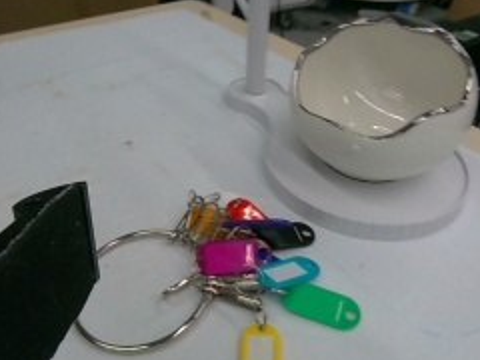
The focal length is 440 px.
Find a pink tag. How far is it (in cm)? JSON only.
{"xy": [231, 257], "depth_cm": 27.2}
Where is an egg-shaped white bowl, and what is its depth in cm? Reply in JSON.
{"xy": [385, 79], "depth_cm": 36.1}
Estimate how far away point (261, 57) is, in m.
0.43
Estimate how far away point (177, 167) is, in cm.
37.2
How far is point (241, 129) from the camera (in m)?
0.42
